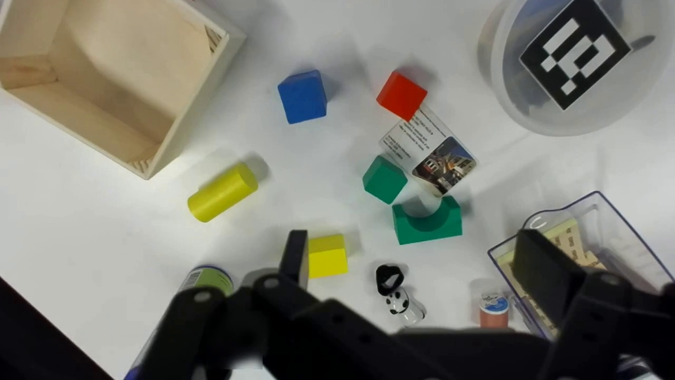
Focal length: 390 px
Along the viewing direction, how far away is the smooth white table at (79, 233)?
39.7 cm.

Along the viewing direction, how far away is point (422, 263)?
40.8 cm.

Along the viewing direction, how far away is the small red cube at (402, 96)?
31.4 cm.

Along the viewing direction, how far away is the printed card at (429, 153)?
36.1 cm.

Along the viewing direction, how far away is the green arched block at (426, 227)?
36.6 cm.

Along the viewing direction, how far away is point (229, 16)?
31.8 cm.

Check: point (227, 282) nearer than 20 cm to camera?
Nope.

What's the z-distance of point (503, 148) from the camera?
36.0 cm.

